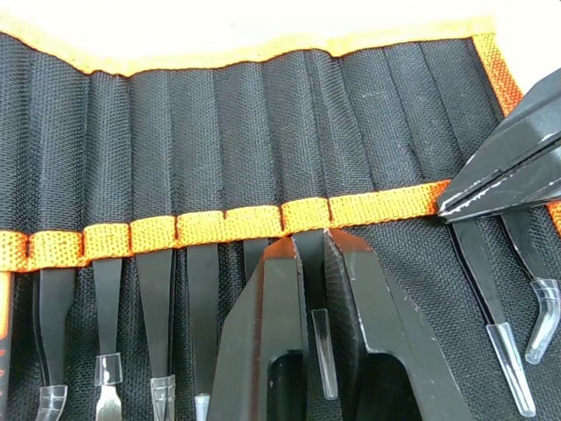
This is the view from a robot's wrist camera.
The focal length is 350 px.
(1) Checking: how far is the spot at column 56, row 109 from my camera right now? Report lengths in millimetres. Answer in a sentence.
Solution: Judging by eye, the spot at column 56, row 109 is 104 mm from the camera.
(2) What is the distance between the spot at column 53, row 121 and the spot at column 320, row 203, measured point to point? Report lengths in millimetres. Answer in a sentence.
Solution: The Euclidean distance from the spot at column 53, row 121 to the spot at column 320, row 203 measures 84 mm.
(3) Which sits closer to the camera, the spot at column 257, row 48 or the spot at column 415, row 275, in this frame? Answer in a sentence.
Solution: Measured from the camera, the closer of the spot at column 257, row 48 and the spot at column 415, row 275 is the spot at column 415, row 275.
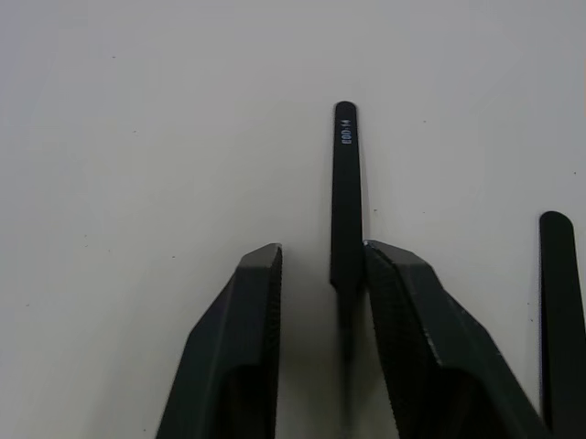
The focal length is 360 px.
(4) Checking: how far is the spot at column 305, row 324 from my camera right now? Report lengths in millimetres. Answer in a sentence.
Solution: Judging by eye, the spot at column 305, row 324 is 93 mm from the camera.
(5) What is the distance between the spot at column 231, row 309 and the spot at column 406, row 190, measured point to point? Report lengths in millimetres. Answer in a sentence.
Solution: The Euclidean distance from the spot at column 231, row 309 to the spot at column 406, row 190 measures 72 mm.
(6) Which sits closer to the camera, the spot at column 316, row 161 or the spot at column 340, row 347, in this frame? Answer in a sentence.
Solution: Measured from the camera, the closer of the spot at column 316, row 161 and the spot at column 340, row 347 is the spot at column 340, row 347.
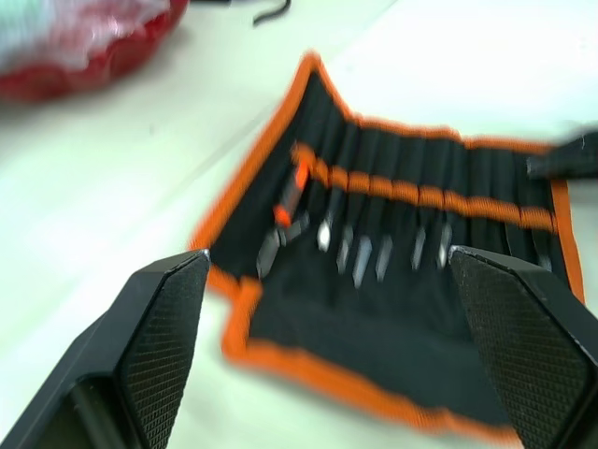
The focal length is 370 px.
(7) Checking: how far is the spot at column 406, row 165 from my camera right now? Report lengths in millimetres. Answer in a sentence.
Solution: Judging by eye, the spot at column 406, row 165 is 234 mm from the camera.
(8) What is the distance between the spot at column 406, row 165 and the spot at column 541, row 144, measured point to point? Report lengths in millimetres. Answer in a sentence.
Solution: The Euclidean distance from the spot at column 406, row 165 to the spot at column 541, row 144 measures 85 mm.
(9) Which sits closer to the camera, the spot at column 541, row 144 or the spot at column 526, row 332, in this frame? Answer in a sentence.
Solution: Measured from the camera, the closer of the spot at column 541, row 144 and the spot at column 526, row 332 is the spot at column 526, row 332.
